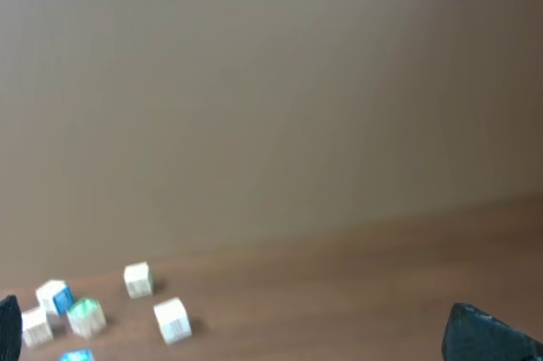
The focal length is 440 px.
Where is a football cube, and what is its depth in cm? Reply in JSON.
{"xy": [136, 276], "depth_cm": 57.3}
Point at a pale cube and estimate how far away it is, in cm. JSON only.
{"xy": [172, 317], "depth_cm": 47.5}
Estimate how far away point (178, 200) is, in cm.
63.9
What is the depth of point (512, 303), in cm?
42.6
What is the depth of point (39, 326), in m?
0.517
